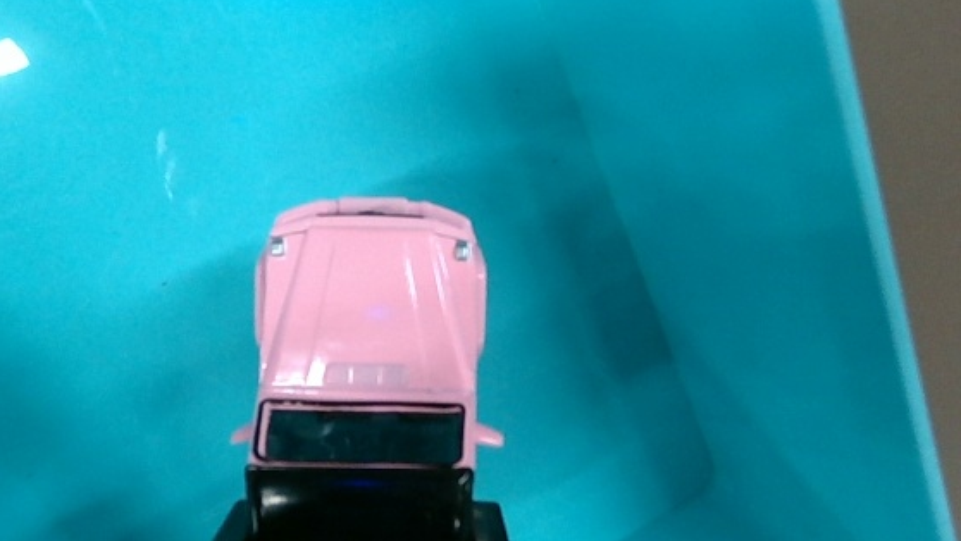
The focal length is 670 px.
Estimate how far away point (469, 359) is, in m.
0.140
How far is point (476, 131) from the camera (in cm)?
21.8
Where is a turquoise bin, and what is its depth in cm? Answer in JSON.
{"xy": [600, 68], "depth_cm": 19.5}
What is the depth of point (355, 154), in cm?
21.1
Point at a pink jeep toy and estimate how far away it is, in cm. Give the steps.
Pixel: (369, 283)
Edges: (368, 198), (368, 466)
Size in pixels = 466 - 198 = 268 px
Physical size ≈ 5.7 cm
Depth = focal length × physical size / size in pixels = 670 × 5.7 / 268 = 14.2 cm
